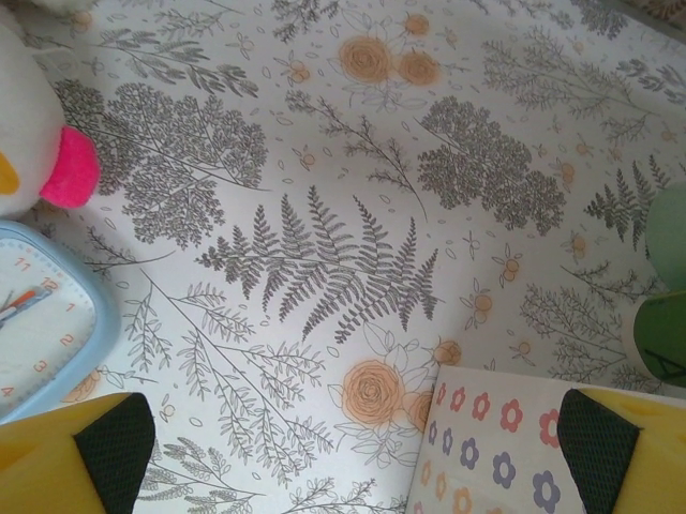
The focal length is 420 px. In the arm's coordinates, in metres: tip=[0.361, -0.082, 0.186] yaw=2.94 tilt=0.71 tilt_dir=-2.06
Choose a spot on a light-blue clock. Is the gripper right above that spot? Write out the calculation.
Light-blue clock: at (43, 322)
Spot straight below the gripper: (288, 374)
Error right in the picture ≈ -0.125 m
Error up in the picture ≈ 0.029 m
Picture right, in the arm's axes = (cos(yaw), sin(yaw)) = (cos(2.94), sin(2.94)) = (-0.980, 0.200)
Picture up, in the arm's axes = (-sin(yaw), cos(yaw)) = (-0.200, -0.980)
Move = error right × picture right + error up × picture up = -0.125 × (-0.980, 0.200) + 0.029 × (-0.200, -0.980) = (0.117, -0.053) m
New position = tip + move = (0.361, -0.082) + (0.117, -0.053) = (0.478, -0.135) m
Length of the move = √(0.117² + (-0.053)²) = 0.128 m
Lined up (within 0.02 m)? 0.128 ≥ 0.02, so no
